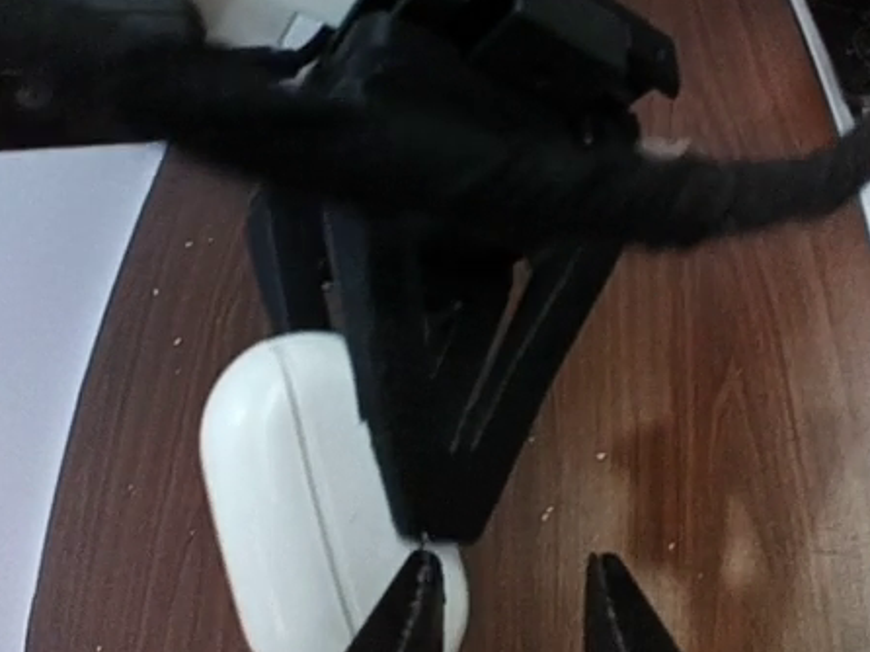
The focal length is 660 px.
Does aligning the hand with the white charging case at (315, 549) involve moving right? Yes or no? No.
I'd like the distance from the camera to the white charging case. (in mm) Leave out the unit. 91
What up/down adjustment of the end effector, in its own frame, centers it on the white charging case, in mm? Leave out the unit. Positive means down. -6
